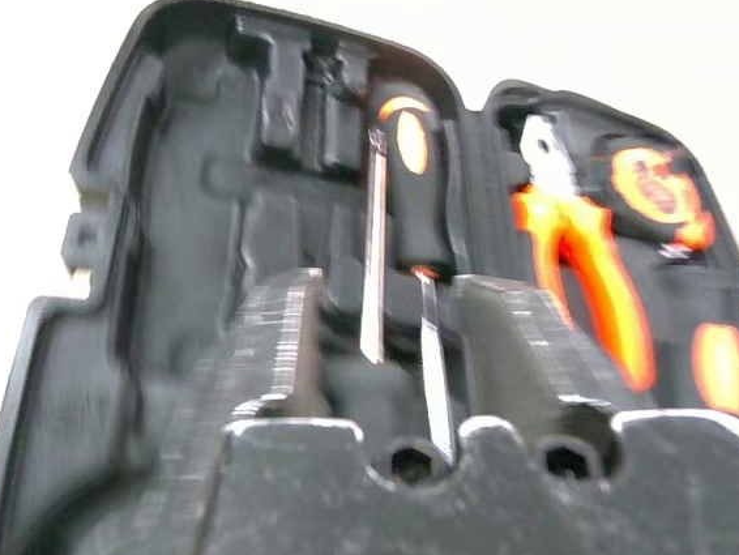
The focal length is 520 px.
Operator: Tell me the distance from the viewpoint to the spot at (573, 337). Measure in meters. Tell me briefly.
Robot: From the lens, the spot at (573, 337) is about 0.076 meters away.
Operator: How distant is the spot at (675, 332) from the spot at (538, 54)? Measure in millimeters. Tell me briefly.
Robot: The real-world distance between the spot at (538, 54) and the spot at (675, 332) is approximately 182 millimeters.
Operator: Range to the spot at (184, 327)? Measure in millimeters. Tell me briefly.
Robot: The distance from the camera to the spot at (184, 327) is 153 millimeters.
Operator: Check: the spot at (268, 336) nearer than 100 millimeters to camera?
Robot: Yes
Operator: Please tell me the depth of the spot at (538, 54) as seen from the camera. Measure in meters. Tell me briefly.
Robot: The spot at (538, 54) lies at roughly 0.302 meters from the camera.
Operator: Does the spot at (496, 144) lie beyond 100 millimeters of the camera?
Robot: Yes
